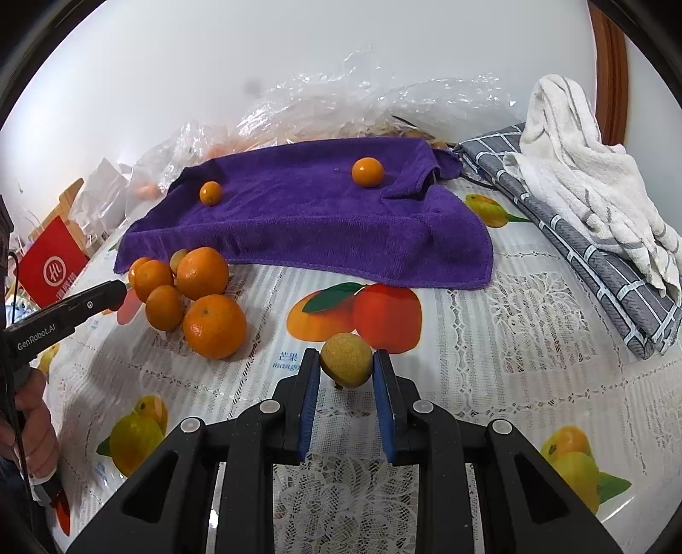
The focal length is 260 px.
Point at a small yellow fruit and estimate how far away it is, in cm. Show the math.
Location: (346, 354)
Edge pixels: (327, 339), (367, 379)
Size in the image = sqrt((367 - 327)**2 + (379 - 339)**2) = 57 px
Physical size ~ 2.5 cm
Distance = focal length * physical size / size in the image = 260 * 2.5 / 57 = 11.4 cm
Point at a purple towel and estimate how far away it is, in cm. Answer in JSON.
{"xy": [292, 206], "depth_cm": 25.2}
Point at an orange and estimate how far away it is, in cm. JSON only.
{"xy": [214, 324], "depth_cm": 13.4}
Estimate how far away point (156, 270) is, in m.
0.179
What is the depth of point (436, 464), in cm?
5.1
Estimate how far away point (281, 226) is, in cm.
17.9
